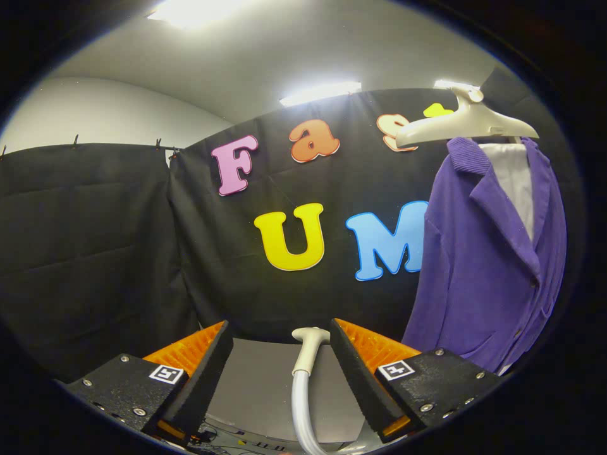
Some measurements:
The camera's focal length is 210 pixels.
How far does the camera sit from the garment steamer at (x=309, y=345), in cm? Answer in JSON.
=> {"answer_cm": 37.3}
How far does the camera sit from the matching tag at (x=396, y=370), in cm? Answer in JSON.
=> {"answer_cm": 6.2}
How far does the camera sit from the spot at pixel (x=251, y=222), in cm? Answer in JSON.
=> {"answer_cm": 93.7}
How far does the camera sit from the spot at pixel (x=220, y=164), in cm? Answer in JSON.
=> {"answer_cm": 93.5}
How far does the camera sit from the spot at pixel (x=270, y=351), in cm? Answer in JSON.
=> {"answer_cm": 40.9}
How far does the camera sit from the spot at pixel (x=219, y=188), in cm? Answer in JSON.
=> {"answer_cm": 94.2}
